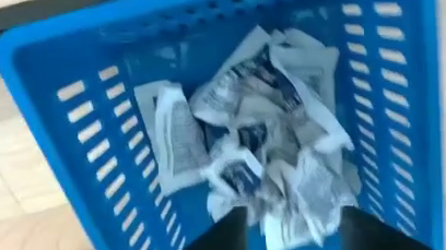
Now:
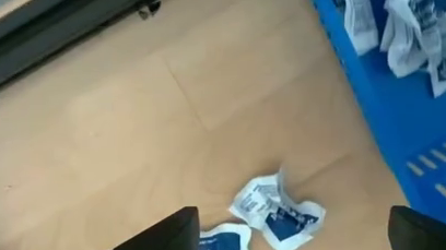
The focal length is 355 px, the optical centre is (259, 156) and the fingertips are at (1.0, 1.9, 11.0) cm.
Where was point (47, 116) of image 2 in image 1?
out of view
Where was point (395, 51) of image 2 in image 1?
[214, 200]
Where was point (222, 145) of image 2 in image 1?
[39, 230]
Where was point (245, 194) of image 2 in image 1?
out of view
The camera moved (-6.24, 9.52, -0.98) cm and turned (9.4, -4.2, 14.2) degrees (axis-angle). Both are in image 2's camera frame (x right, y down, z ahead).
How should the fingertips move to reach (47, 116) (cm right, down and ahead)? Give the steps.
Match in image 1: out of view, so can't triangulate
Depth by eye ~ 17.5 cm
Right of the camera ~ -10.6 cm
Down from the camera ~ -2.0 cm
Offset = (right, down, depth) - fingertips = (-10.6, -2.0, 17.5) - (1.0, 1.9, 11.0) = (-11.6, -3.9, 6.5) cm
Would closing now pinch that exact spot? no
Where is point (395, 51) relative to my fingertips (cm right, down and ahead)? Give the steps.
Match in image 1: (214, 200)
Lens distortion: small
Without the rotation = (214, 200) rotated by (-9.4, 4.2, -14.2) degrees = (259, 267)
Disparity in y = 267 - 51 = 216 px
Pixels from centre = 267 - 156 = 111 px
Depth = (focal length * move down - pixels from centre * move ahead) / disparity = (355 * 9.52 - 111 * (-0.98)) / 216 = (3379.6 - (-108.78)) / 216 = 3488.38 / 216 = 16.1 cm
Right of the camera = (x - centre x) * depth / focal length = (395 - 259) * 16.1 / 355 = 6.2 cm
Down from the camera = (y - centre y) * depth / focal length = (51 - 156) * 16.1 / 355 = -4.8 cm
Offset = (right, down, depth) - fingertips = (6.2, -4.8, 16.1) - (1.0, 1.9, 11.0) = (5.2, -6.7, 5.1) cm
Would closing now pinch that exact spot? no
